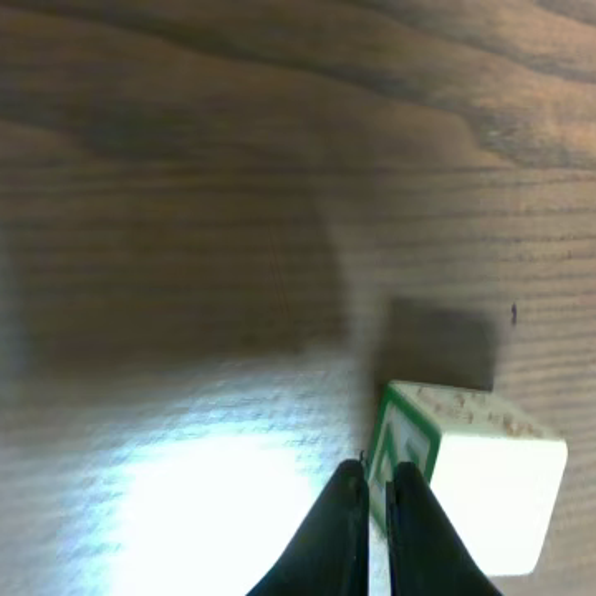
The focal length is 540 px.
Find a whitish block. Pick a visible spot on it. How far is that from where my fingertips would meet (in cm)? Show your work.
Where the fingertips would meet: at (372, 489), depth ~ 9.5 cm
Whitish block: at (485, 454), depth ~ 10.3 cm
Ahead = object depth - fingertip depth = 10.3 - 9.5 = 0.8 cm
Right of the fingertips ~ 2.2 cm
Down from the fingertips ~ -0.4 cm
Total distance = sqrt(ahead**2 + right**2 + down**2) = sqrt(0.8**2 + 2.2**2 + (-0.4)**2) = 2.4 cm
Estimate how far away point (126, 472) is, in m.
0.110
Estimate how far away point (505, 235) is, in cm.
13.0
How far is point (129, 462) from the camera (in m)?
0.110
